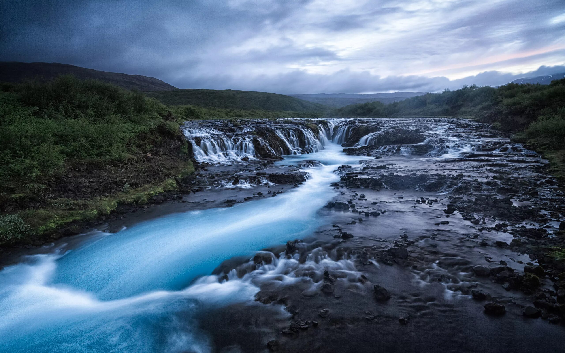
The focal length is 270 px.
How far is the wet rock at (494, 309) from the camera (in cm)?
480.5
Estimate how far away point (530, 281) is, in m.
5.270
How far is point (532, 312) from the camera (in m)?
4.645
